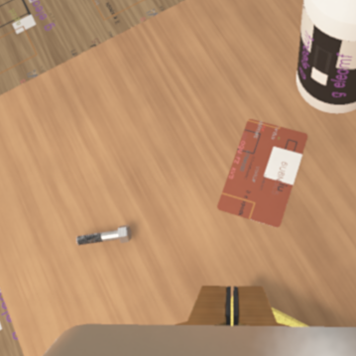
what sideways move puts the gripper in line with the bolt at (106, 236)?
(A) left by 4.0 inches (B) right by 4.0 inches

A

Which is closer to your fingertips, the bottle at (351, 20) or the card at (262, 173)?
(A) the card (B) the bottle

B

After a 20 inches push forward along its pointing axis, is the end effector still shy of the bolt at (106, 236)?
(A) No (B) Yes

A

